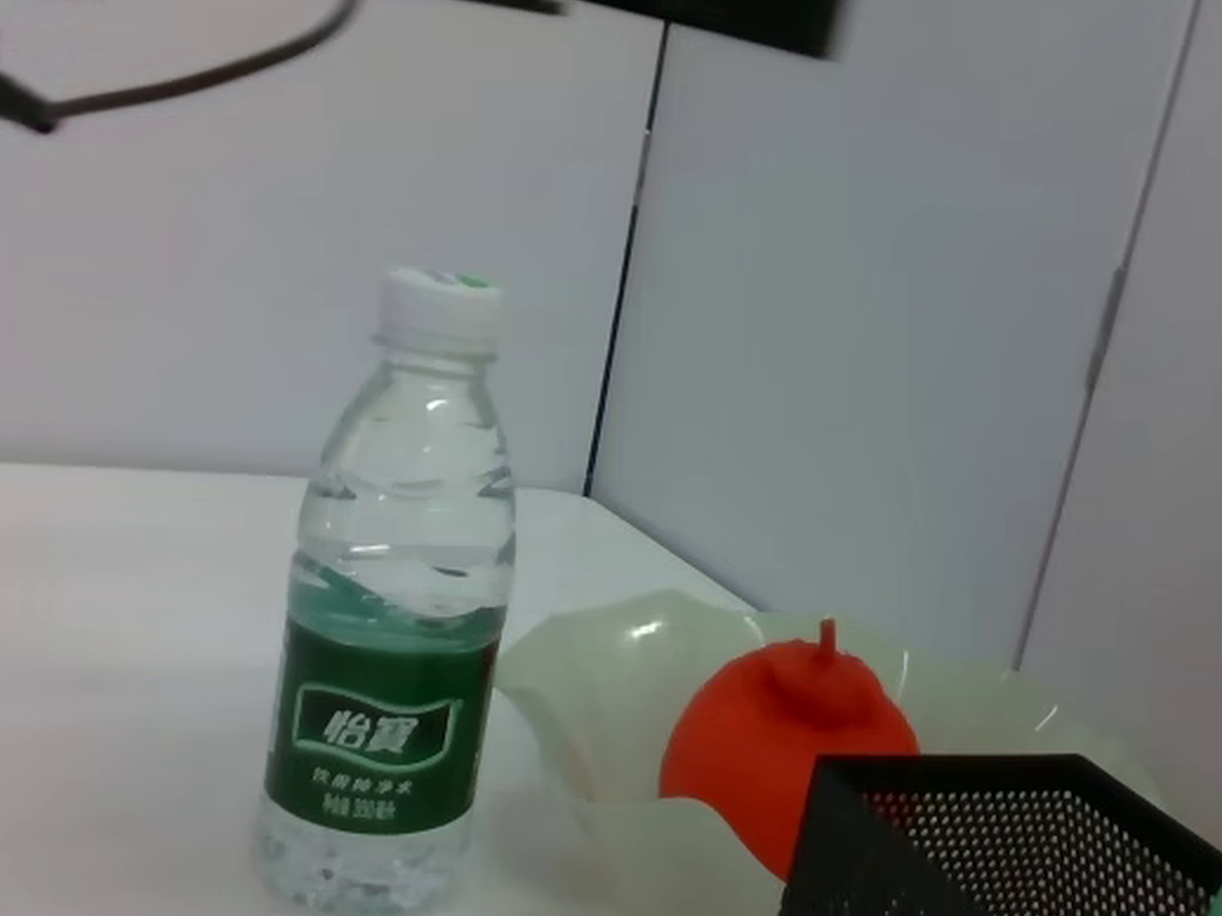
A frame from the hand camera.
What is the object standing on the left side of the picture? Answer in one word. Bottle
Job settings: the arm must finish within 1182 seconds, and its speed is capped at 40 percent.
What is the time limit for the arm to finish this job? 1182 seconds
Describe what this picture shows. A clear water bottle with a green label and white cap stands on a white surface beside a pale green, wavy-rimmed bowl holding a round red object, with dark gripper parts at the edges of the view.
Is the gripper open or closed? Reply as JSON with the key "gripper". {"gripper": "open"}
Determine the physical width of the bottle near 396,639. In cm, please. 5.8
